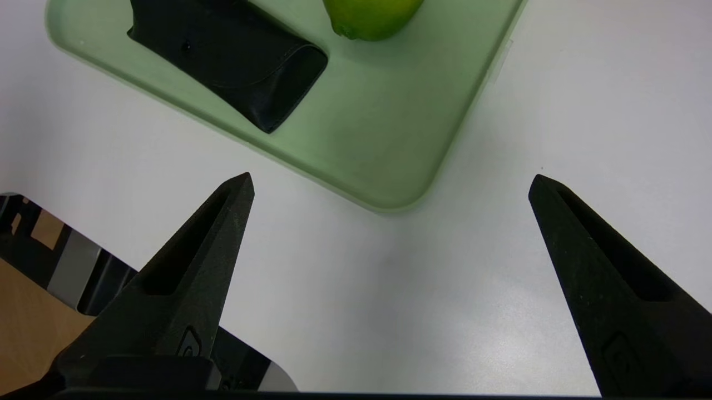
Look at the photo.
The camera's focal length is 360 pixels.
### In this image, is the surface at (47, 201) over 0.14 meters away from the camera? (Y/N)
Y.

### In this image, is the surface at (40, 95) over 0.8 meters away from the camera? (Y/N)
N.

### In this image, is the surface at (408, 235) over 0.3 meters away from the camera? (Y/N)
N.

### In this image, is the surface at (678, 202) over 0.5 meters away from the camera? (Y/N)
N.

